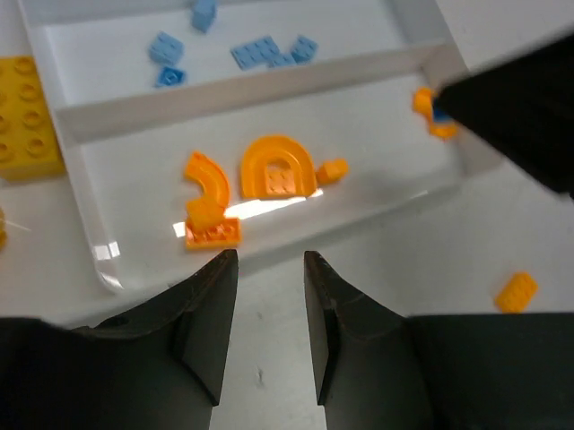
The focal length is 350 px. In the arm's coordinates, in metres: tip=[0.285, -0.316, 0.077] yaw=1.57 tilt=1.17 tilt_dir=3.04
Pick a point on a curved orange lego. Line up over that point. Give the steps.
Curved orange lego: at (264, 181)
Spot straight below the gripper: (252, 276)
Error right in the image ~ 0.004 m
Error up in the image ~ 0.058 m
Image right, in the arm's axes = (cos(yaw), sin(yaw)) = (cos(1.57), sin(1.57)) = (0.001, 1.000)
Image up, in the arm's axes = (-sin(yaw), cos(yaw)) = (-1.000, 0.001)
Move = error right * image right + error up * image up = 0.004 * (0.001, 1.000) + 0.058 * (-1.000, 0.001) = (-0.058, 0.004) m
New position = tip + move = (0.285, -0.316) + (-0.058, 0.004) = (0.227, -0.312) m
Distance to move = sqrt((-0.058)**2 + 0.004**2) = 0.058 m
Lined up already (within 0.02 m)? 0.058 >= 0.02, so no
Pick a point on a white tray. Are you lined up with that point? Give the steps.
White tray: at (128, 133)
Spot straight below the gripper: (252, 276)
Error right in the image ~ -0.079 m
Error up in the image ~ 0.083 m
Image right, in the arm's axes = (cos(yaw), sin(yaw)) = (cos(1.57), sin(1.57)) = (0.001, 1.000)
Image up, in the arm's axes = (-sin(yaw), cos(yaw)) = (-1.000, 0.001)
Move = error right * image right + error up * image up = -0.079 * (0.001, 1.000) + 0.083 * (-1.000, 0.001) = (-0.083, -0.079) m
New position = tip + move = (0.285, -0.316) + (-0.083, -0.079) = (0.202, -0.395) m
Distance to move = sqrt((-0.083)**2 + (-0.079)**2) = 0.115 m
Lined up (within 0.02 m)? 0.115 >= 0.02, so no
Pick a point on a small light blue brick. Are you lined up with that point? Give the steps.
Small light blue brick: at (303, 49)
Spot straight below the gripper: (252, 276)
Error right in the image ~ 0.029 m
Error up in the image ~ 0.158 m
Image right, in the arm's axes = (cos(yaw), sin(yaw)) = (cos(1.57), sin(1.57)) = (0.001, 1.000)
Image up, in the arm's axes = (-sin(yaw), cos(yaw)) = (-1.000, 0.001)
Move = error right * image right + error up * image up = 0.029 * (0.001, 1.000) + 0.158 * (-1.000, 0.001) = (-0.158, 0.029) m
New position = tip + move = (0.285, -0.316) + (-0.158, 0.029) = (0.127, -0.287) m
Distance to move = sqrt((-0.158)**2 + 0.029**2) = 0.161 m
Lined up (within 0.02 m)? 0.161 >= 0.02, so no
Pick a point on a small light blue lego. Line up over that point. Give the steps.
Small light blue lego: at (256, 53)
Spot straight below the gripper: (252, 276)
Error right in the image ~ -0.004 m
Error up in the image ~ 0.152 m
Image right, in the arm's axes = (cos(yaw), sin(yaw)) = (cos(1.57), sin(1.57)) = (0.001, 1.000)
Image up, in the arm's axes = (-sin(yaw), cos(yaw)) = (-1.000, 0.001)
Move = error right * image right + error up * image up = -0.004 * (0.001, 1.000) + 0.152 * (-1.000, 0.001) = (-0.152, -0.004) m
New position = tip + move = (0.285, -0.316) + (-0.152, -0.004) = (0.133, -0.320) m
Distance to move = sqrt((-0.152)**2 + (-0.004)**2) = 0.152 m
Lined up already (within 0.02 m)? 0.152 >= 0.02, so no
